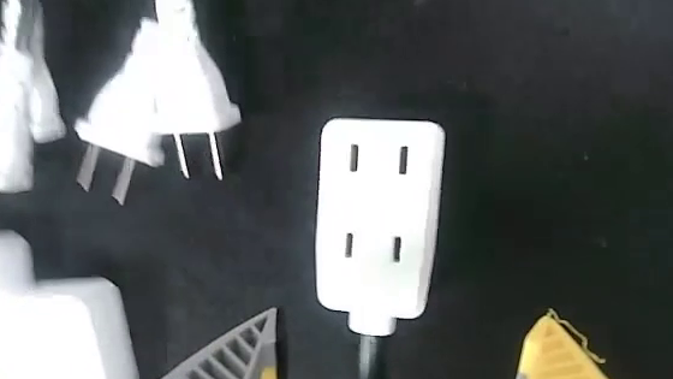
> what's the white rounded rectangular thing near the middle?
it's the socket end of an extension cord.
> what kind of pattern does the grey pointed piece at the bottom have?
slanted ribs with dark gaps
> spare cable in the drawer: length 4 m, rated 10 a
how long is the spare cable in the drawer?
the spare cable is 4 m long.
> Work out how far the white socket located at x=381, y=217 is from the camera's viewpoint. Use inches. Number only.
5.4
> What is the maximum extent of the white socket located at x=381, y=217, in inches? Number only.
2.2
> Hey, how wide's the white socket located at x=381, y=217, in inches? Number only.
1.2
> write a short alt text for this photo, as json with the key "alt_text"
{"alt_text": "white electrical parts on a dark surface, seen between the tips of a gripper"}
